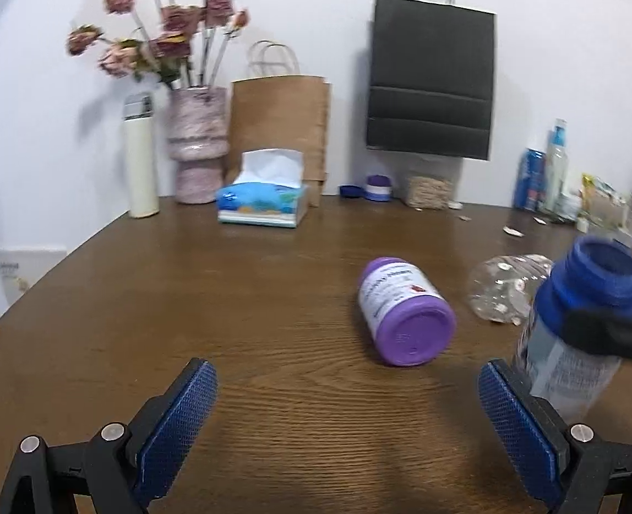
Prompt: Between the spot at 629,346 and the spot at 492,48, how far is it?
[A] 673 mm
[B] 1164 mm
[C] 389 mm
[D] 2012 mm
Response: A

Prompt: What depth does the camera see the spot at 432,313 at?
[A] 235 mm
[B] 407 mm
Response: A

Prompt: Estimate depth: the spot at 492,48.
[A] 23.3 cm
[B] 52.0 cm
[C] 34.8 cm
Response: B

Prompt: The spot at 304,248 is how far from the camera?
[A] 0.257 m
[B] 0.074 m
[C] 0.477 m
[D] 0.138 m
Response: C

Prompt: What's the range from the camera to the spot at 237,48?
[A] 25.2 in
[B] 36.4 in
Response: A

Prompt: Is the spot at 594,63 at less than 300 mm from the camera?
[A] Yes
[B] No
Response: B

